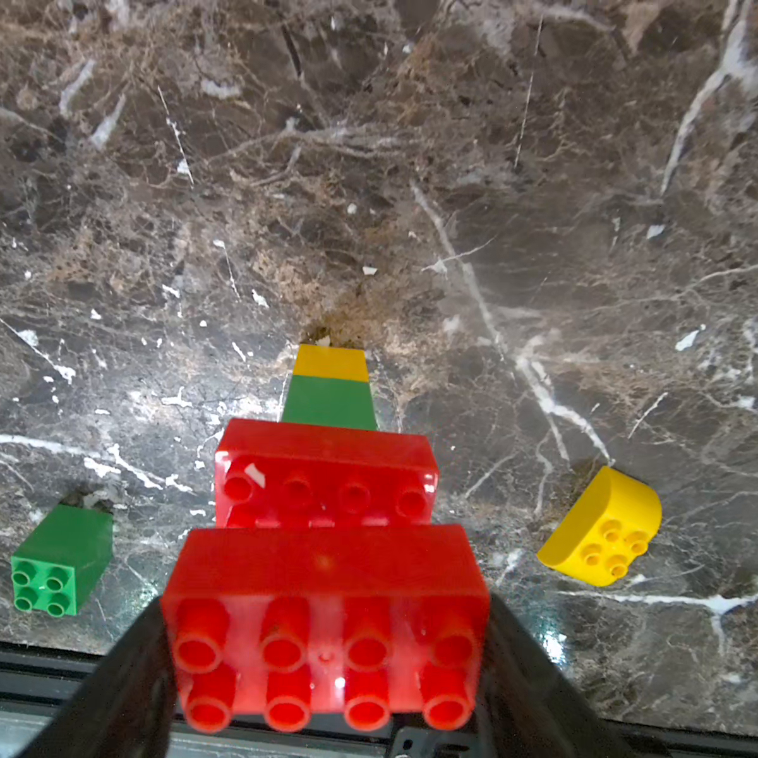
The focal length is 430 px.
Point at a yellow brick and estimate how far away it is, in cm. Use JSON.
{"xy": [605, 532], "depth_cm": 21.5}
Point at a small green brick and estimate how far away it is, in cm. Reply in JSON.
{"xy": [58, 564], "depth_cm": 21.0}
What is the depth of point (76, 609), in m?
0.220
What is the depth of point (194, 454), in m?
0.230
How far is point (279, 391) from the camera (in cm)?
21.6
